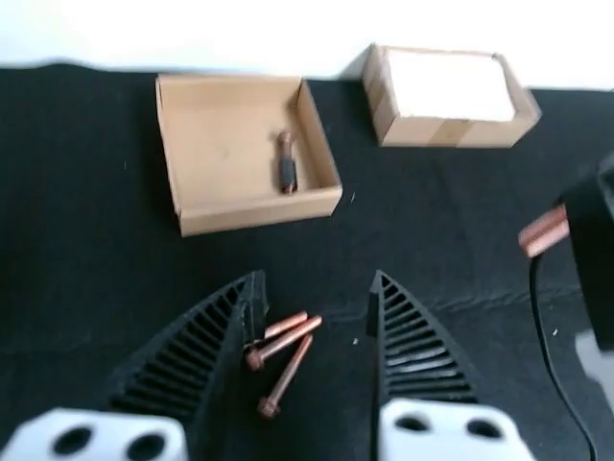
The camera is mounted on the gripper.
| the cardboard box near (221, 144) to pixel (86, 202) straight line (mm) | 135 |
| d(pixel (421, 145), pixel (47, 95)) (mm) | 388 |
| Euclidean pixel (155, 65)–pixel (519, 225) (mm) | 427 |
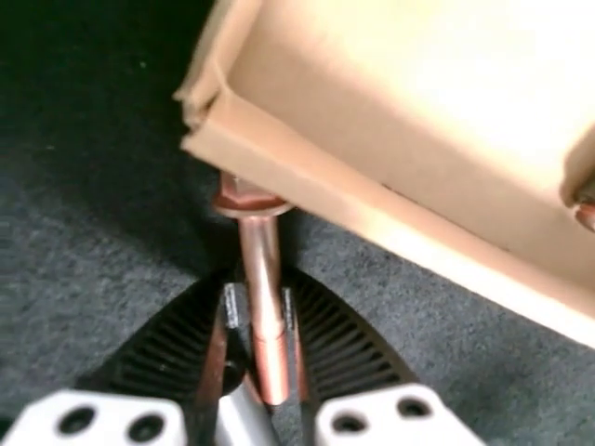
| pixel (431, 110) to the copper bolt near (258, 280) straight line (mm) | 64 |
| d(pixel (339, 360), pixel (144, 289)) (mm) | 60 |
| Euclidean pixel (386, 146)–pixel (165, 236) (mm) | 64 |
